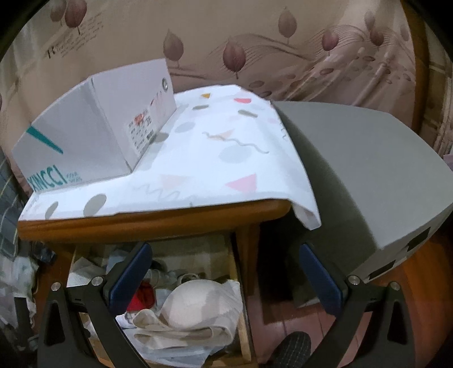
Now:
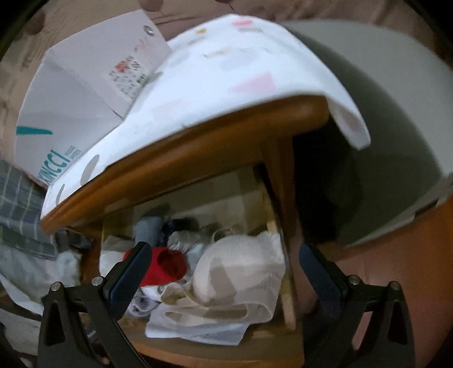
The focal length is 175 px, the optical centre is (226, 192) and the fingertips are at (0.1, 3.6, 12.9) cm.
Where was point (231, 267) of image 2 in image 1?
[199, 300]
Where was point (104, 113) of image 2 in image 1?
[117, 160]
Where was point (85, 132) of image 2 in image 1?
[94, 167]
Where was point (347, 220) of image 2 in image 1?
[302, 282]
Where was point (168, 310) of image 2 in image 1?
[138, 332]
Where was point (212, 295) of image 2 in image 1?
[181, 321]
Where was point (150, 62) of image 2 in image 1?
[158, 119]
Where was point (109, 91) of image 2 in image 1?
[126, 142]
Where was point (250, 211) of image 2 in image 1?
[215, 265]
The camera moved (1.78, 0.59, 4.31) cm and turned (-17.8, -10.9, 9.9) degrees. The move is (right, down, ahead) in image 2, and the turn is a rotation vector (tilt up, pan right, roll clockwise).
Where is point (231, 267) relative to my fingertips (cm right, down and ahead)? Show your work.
Same point in image 1: (199, 300)
Lens distortion: too large to triangulate
Depth by eye ≈ 16.5 cm
Right of the camera ≈ 0.5 cm
Down from the camera ≈ 7.5 cm
From the fingertips = (right, down, depth) - fingertips = (0.5, 7.5, 16.5) - (0.1, 3.6, 12.9) = (0.4, 3.9, 3.6) cm
If I closed now, would that point be between the fingertips? no
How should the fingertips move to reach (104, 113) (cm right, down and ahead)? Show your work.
Same point in image 1: (117, 160)
Lens distortion: too large to triangulate
Depth by eye ≈ 11.6 cm
Right of the camera ≈ -10.9 cm
Down from the camera ≈ -7.1 cm
From the fingertips = (right, down, depth) - fingertips = (-10.9, -7.1, 11.6) - (0.1, 3.6, 12.9) = (-11.0, -10.7, -1.3) cm
If I closed now, would that point be between the fingertips? no
